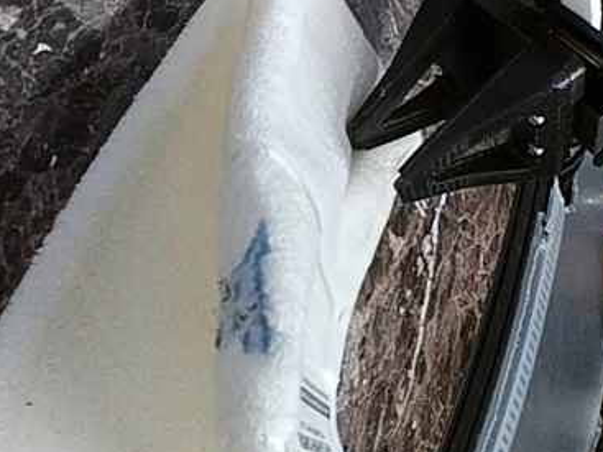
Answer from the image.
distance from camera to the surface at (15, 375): 13.7 centimeters
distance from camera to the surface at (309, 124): 19.4 centimeters
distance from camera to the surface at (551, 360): 51.2 centimeters
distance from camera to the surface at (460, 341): 35.9 centimeters
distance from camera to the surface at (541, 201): 50.2 centimeters
